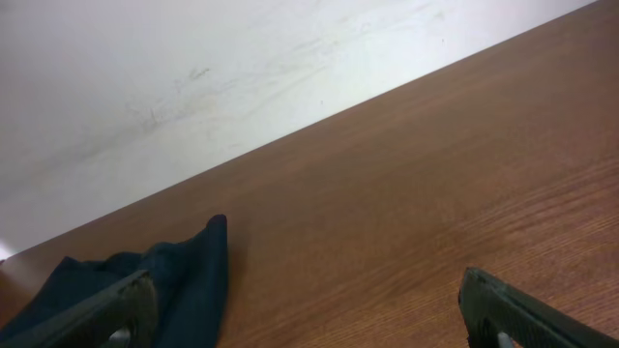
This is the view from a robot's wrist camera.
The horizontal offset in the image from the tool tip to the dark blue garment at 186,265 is 0.14 m to the left.
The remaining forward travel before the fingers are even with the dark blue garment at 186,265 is 0.19 m.
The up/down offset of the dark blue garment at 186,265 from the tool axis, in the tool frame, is 0.17 m down.
